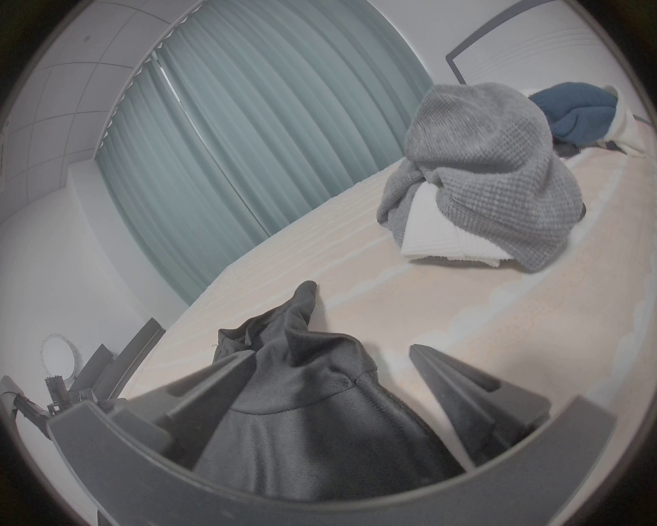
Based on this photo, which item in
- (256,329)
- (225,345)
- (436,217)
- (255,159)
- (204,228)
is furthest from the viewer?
(204,228)

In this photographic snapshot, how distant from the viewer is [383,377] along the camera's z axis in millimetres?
82

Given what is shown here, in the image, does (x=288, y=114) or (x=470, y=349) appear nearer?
(x=470, y=349)

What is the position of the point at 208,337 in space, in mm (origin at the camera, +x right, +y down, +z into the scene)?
(-222, 137, 277)

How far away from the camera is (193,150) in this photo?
1.075 metres

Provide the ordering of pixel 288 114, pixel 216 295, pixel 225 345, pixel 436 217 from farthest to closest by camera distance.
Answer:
pixel 288 114 → pixel 216 295 → pixel 225 345 → pixel 436 217

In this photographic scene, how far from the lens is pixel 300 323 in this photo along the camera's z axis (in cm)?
12.6

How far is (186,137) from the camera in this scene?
3.349 feet

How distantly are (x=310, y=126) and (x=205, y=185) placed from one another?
0.967 meters

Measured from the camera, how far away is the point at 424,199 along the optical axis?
0.447 ft

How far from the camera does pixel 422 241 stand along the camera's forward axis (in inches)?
4.98

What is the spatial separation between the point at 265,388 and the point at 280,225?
135.9 centimetres

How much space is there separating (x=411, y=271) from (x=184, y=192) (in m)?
1.855

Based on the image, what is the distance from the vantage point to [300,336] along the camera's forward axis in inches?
3.87

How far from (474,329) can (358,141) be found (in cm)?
130.9

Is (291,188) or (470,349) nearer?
(470,349)

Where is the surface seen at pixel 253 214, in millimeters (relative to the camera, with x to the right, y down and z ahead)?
(-595, -389, 1331)

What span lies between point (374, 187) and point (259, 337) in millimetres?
544

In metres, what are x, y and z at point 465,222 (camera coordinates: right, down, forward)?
(0.087, -0.026, 0.093)

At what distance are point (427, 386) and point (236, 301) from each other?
37.2 cm

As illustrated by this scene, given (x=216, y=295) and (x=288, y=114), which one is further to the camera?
(x=288, y=114)

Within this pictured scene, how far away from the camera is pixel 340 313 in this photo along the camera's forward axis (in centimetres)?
14.8

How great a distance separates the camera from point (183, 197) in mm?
1263
